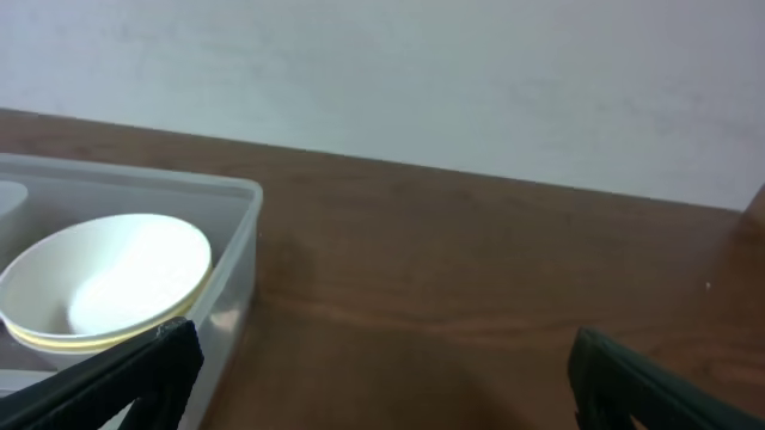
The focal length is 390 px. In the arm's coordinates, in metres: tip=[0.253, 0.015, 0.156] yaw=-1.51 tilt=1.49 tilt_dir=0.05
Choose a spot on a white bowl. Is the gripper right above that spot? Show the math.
White bowl: at (102, 278)
Spot straight below the gripper: below the picture
Offset right in the picture: about -0.189 m
Offset up in the picture: about 0.147 m
Picture right, in the arm's axes = (cos(yaw), sin(yaw)) = (cos(-1.51), sin(-1.51)) = (0.061, -0.998)
Picture up, in the arm's axes = (-sin(yaw), cos(yaw)) = (0.998, 0.061)
Move = offset right * picture right + offset up * picture up = -0.189 * (0.061, -0.998) + 0.147 * (0.998, 0.061) = (0.135, 0.198) m
Goal = tip + move = (0.253, 0.015) + (0.135, 0.198) = (0.388, 0.213) m
Distance to move = sqrt(0.135^2 + 0.198^2) = 0.240 m
Lined up (within 0.02 m)? 0.240 >= 0.02, so no
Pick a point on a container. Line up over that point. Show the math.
Container: at (80, 191)
Spot straight below the gripper: below the picture
Offset right in the picture: about -0.226 m
Offset up in the picture: about 0.198 m
Picture right, in the arm's axes = (cos(yaw), sin(yaw)) = (cos(-1.51), sin(-1.51)) = (0.061, -0.998)
Picture up, in the arm's axes = (-sin(yaw), cos(yaw)) = (0.998, 0.061)
Move = offset right * picture right + offset up * picture up = -0.226 * (0.061, -0.998) + 0.198 * (0.998, 0.061) = (0.184, 0.238) m
Goal = tip + move = (0.253, 0.015) + (0.184, 0.238) = (0.437, 0.253) m
Distance to move = sqrt(0.184^2 + 0.238^2) = 0.301 m
Lined up already (within 0.02 m)? 0.301 >= 0.02, so no
